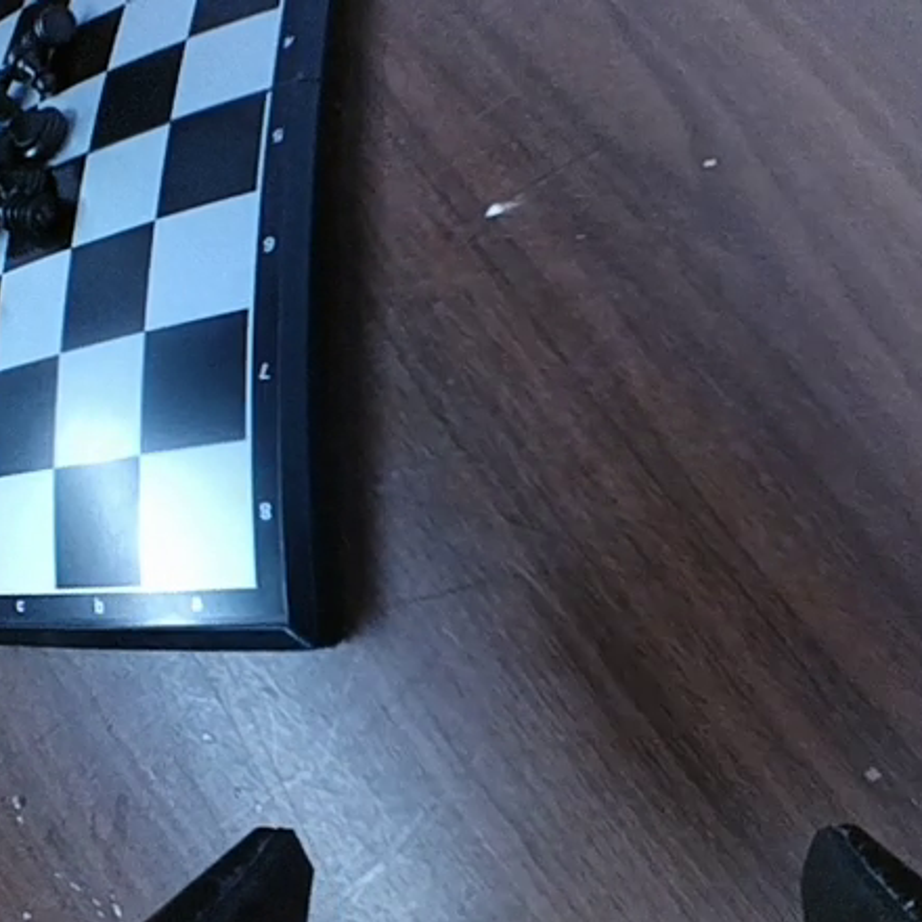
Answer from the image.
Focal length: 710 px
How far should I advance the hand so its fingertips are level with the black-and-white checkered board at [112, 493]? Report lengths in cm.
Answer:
7.8 centimeters.
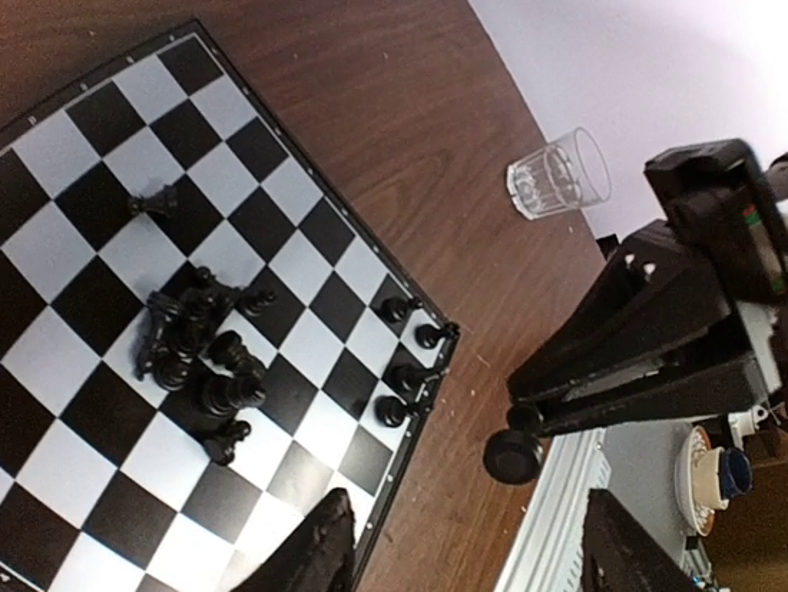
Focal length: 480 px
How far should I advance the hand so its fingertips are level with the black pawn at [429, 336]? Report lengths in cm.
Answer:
20.2 centimeters.
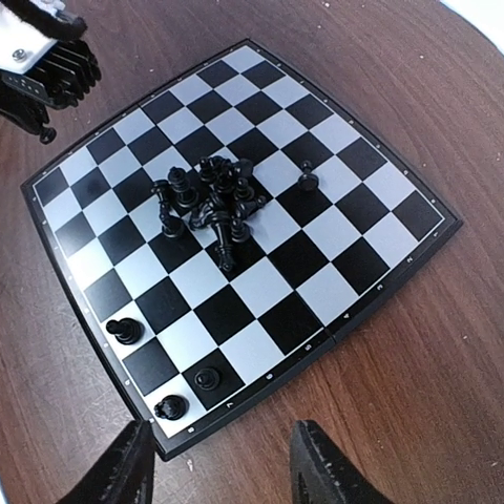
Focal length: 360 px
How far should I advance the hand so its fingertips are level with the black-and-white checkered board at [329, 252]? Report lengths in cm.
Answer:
15.8 centimeters.
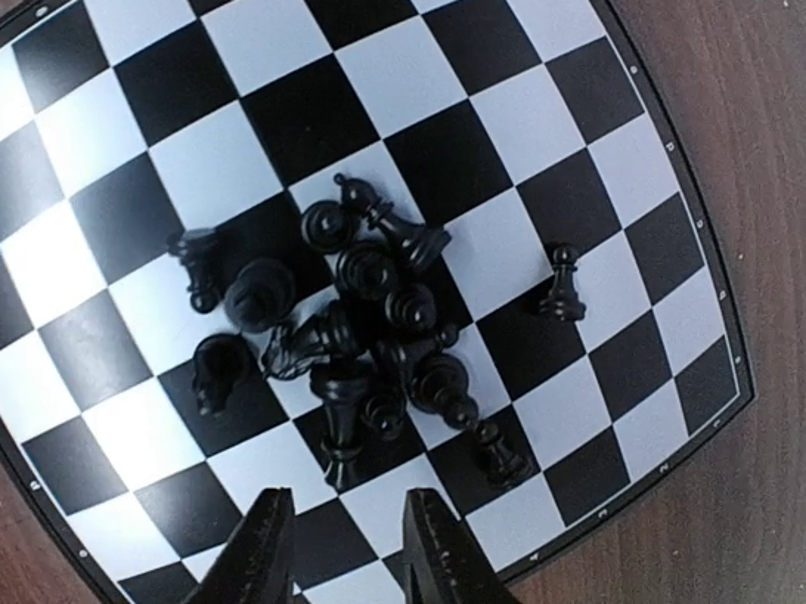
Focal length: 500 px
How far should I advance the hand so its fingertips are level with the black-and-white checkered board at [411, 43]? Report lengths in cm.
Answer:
10.0 centimeters.
